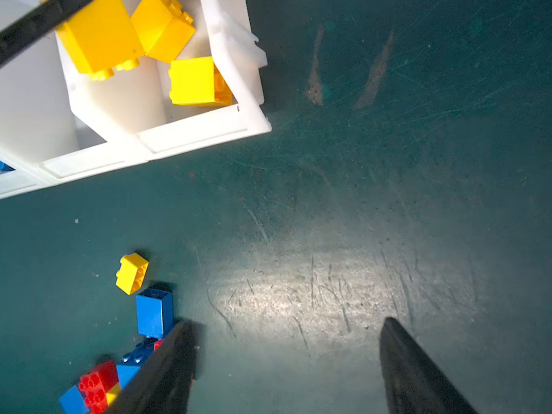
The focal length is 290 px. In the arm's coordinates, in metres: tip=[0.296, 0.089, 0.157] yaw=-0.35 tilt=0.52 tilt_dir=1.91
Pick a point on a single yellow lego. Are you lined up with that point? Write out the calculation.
Single yellow lego: pixel (132, 273)
Where the gripper would land: (338, 228)
Gap right in the image ≈ -0.202 m
Gap up in the image ≈ -0.056 m
Image right, in the arm's axes = (cos(yaw), sin(yaw)) = (cos(-0.35), sin(-0.35)) = (0.939, -0.343)
Image up, in the arm's axes = (-sin(yaw), cos(yaw)) = (0.343, 0.939)
Move = gap right × image right + gap up × image up = -0.202 × (0.939, -0.343) + (-0.056) × (0.343, 0.939) = (-0.209, 0.017) m
New position = tip + move = (0.296, 0.089) + (-0.209, 0.017) = (0.087, 0.106) m
Distance to move = √((-0.209)² + 0.017²) = 0.210 m
Lined up (within 0.02 m)? 0.210 ≥ 0.02, so no
